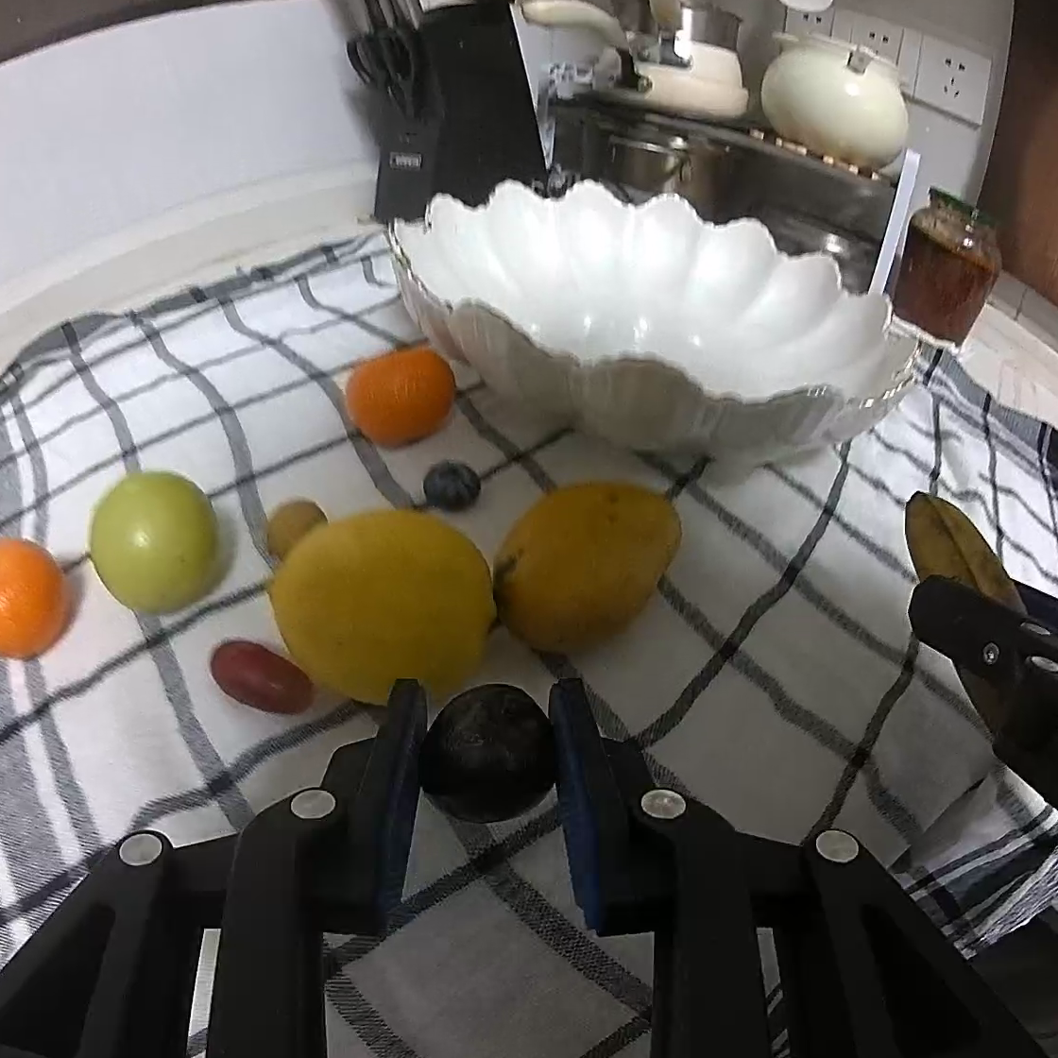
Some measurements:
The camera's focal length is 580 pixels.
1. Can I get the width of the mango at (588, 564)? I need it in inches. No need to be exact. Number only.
2
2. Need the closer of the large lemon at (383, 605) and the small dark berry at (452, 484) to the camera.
large lemon
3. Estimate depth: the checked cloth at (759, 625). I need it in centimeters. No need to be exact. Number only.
19
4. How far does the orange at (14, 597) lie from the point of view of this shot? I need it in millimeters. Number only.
153
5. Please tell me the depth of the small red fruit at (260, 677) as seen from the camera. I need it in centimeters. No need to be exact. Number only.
16
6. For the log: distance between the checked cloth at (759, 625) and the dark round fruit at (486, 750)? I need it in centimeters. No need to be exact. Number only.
13
